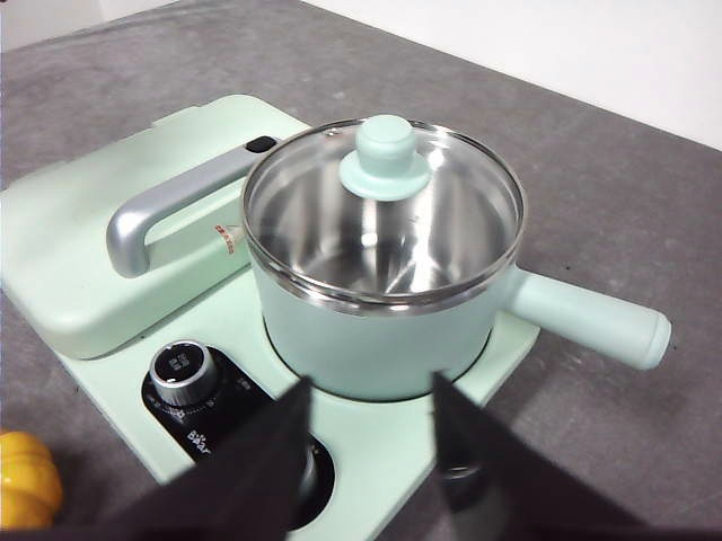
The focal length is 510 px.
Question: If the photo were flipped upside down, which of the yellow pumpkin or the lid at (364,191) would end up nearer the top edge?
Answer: the yellow pumpkin

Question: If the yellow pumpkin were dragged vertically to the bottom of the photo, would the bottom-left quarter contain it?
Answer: yes

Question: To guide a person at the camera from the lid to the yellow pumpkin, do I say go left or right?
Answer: left

